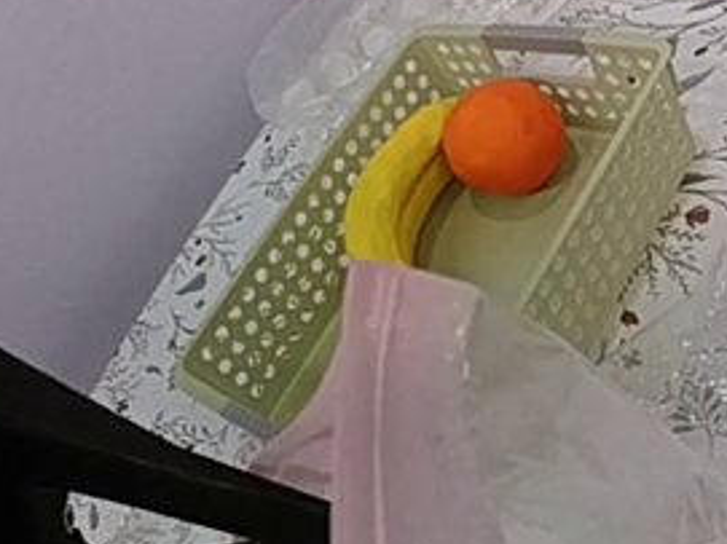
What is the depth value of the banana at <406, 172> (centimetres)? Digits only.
56.7
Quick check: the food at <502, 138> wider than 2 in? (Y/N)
Y.
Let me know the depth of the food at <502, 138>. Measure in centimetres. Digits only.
53.6
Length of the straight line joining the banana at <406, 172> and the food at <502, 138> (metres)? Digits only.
0.068
